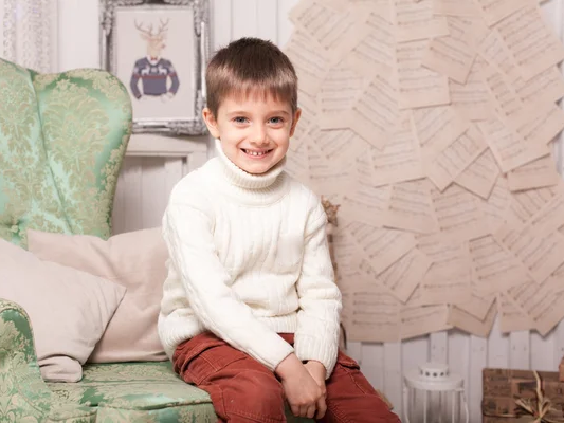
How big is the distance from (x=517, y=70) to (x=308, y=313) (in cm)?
138

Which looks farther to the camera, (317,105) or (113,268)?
(317,105)

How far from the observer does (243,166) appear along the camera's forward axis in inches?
66.1

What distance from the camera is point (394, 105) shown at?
2.64 meters

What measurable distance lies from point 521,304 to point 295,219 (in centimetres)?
128

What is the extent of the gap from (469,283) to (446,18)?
0.90m

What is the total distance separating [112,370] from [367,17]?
4.81ft

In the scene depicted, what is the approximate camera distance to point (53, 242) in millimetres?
1992

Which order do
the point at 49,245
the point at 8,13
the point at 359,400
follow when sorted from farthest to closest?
the point at 8,13
the point at 49,245
the point at 359,400

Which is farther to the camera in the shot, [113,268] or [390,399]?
[390,399]

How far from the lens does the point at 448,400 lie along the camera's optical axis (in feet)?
8.43

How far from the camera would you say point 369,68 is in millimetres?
2630

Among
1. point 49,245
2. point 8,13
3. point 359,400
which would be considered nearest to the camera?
point 359,400

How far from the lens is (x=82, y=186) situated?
7.09 feet

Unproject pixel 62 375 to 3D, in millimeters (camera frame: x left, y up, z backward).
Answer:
(457, -343, -1636)

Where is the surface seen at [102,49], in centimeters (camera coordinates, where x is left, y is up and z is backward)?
(59, 53, -256)

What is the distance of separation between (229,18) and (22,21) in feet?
2.17

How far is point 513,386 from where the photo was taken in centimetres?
241

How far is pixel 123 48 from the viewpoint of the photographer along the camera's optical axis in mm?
2577

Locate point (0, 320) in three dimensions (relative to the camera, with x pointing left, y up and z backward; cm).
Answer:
(51, -20, -142)

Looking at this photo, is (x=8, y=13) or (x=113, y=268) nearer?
(x=113, y=268)

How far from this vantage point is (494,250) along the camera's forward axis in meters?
2.70

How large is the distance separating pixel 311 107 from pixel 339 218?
0.39 metres
